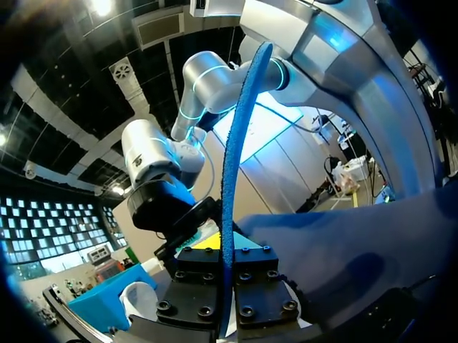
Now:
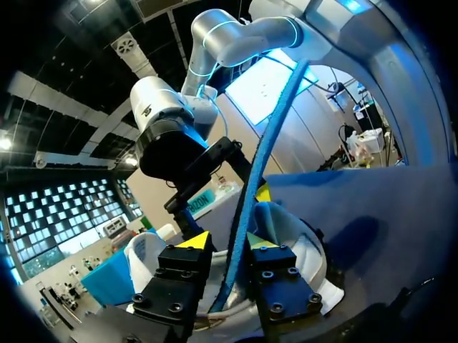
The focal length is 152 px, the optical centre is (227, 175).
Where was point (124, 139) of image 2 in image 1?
[113, 167]
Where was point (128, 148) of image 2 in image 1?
[115, 177]
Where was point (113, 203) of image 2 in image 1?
[98, 229]
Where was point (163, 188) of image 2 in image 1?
hidden
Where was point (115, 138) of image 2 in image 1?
[104, 164]
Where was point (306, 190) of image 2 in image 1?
[289, 233]
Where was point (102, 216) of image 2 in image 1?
[86, 241]
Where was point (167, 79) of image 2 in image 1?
[159, 112]
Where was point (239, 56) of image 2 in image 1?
[226, 103]
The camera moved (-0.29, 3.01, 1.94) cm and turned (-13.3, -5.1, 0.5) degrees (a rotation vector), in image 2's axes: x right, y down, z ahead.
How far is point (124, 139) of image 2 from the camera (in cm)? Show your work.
Same point in image 1: (113, 167)
Lens distortion: too large to triangulate
Depth by eye ≈ 499.8 cm
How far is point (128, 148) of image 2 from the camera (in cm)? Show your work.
Same point in image 1: (115, 177)
Lens distortion: too large to triangulate
Depth by eye ≈ 536.5 cm
